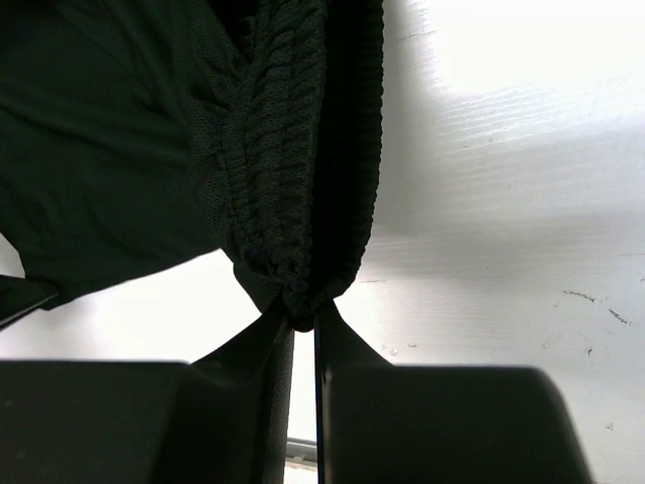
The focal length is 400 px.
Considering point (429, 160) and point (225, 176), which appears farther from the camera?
point (429, 160)

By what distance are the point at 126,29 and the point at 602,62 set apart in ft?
0.812

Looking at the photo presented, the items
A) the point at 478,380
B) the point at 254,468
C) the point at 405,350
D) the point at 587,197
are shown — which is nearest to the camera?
the point at 478,380

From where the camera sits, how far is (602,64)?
0.164m

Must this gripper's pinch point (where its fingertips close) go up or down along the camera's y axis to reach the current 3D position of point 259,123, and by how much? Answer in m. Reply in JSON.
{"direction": "up", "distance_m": 0.066}

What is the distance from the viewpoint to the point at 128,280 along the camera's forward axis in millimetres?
342

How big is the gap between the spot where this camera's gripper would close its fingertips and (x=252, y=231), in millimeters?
32

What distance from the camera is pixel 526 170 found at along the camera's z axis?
0.191 m

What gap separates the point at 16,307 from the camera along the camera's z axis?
0.346 m

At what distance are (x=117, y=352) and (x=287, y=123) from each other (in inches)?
14.09

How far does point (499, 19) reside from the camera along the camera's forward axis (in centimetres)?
17.0

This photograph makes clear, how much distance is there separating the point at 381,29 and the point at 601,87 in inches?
3.85

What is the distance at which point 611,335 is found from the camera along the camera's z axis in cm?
21.0

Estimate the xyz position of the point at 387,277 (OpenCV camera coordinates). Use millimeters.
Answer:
(40, 19, 246)

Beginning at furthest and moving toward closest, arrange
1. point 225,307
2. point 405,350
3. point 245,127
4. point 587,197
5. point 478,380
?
1. point 225,307
2. point 405,350
3. point 587,197
4. point 245,127
5. point 478,380

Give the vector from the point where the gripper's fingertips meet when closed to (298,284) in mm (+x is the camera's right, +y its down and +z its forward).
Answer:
(-1, -5, -21)

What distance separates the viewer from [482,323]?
0.235m

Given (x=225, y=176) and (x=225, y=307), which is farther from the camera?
(x=225, y=307)

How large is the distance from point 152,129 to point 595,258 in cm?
26.7

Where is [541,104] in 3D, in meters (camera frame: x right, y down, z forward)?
(0.099, -0.065, 0.178)

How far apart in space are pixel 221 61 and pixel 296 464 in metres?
0.342

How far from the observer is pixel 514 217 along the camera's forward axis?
20.3 cm

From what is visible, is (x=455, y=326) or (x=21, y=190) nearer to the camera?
(x=455, y=326)

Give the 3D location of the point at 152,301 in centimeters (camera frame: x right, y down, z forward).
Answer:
(-14.9, 4.7, 34.4)

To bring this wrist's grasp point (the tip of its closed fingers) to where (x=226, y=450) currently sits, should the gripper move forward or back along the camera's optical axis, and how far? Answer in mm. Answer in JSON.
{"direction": "back", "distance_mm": 97}

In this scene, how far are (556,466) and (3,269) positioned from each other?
0.528 m

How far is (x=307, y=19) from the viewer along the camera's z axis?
0.142 metres
